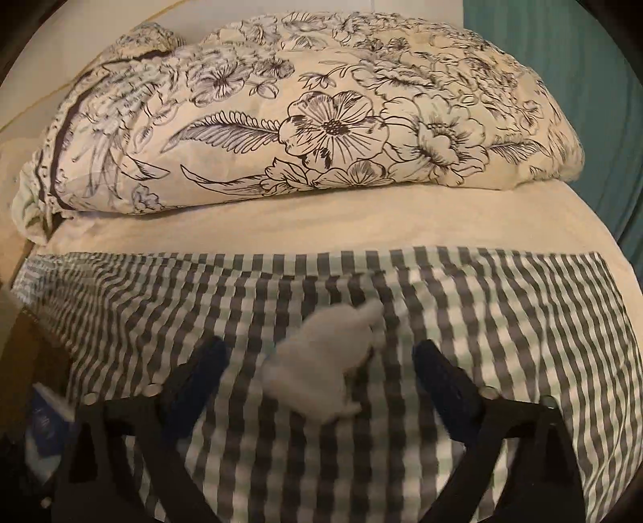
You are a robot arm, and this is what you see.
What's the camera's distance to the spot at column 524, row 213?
21.7 cm

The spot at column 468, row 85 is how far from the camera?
20.3 cm

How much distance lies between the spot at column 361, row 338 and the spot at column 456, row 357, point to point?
6.5 cm

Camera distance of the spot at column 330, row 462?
10.4 cm

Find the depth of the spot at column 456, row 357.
12.6 cm

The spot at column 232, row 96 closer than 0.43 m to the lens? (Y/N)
Y

